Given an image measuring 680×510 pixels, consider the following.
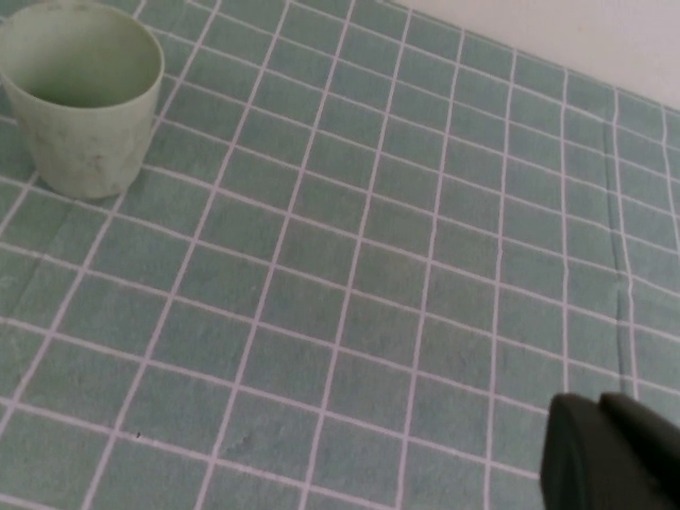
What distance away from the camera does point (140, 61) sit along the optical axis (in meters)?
0.347

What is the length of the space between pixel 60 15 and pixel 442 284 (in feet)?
0.881

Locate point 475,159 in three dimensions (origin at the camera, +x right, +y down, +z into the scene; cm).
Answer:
(10.9, -7.9, 49.0)

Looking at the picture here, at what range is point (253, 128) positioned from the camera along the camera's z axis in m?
0.441

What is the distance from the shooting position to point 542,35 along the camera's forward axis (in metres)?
0.569

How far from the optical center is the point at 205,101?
0.440m

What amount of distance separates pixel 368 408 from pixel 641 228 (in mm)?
285

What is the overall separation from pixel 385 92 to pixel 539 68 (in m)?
0.166

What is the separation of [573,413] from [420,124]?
16.17 inches

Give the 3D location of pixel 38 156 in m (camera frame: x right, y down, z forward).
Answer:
(-0.154, -0.056, 0.340)

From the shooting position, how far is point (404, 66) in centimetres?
52.2

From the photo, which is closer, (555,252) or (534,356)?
(534,356)

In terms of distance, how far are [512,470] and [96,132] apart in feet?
0.934

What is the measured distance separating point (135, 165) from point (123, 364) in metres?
0.115

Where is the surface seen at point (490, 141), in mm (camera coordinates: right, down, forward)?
(124, -96, 505)

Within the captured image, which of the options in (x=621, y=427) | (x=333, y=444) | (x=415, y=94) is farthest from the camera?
(x=415, y=94)

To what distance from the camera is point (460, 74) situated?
1.763 ft

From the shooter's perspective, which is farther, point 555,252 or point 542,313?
point 555,252

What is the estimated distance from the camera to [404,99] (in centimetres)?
50.2

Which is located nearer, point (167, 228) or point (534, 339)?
point (167, 228)

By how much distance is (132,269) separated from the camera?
0.359m

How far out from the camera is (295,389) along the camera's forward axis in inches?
13.79

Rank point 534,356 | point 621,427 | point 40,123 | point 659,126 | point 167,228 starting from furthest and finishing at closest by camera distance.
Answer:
point 659,126 > point 534,356 > point 167,228 > point 40,123 > point 621,427
